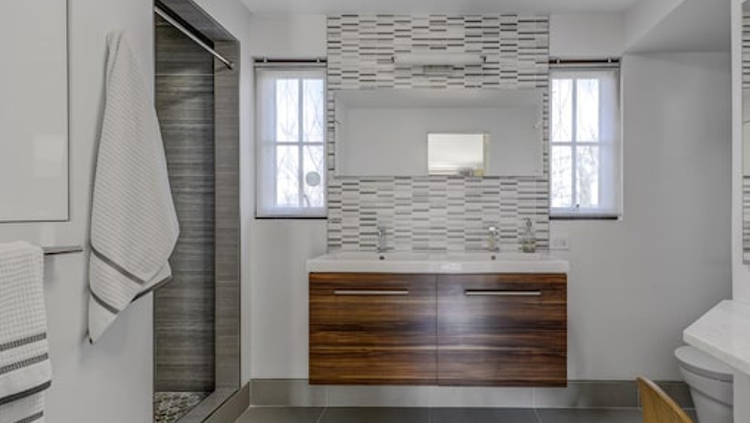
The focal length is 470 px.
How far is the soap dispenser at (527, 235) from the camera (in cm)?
287.9
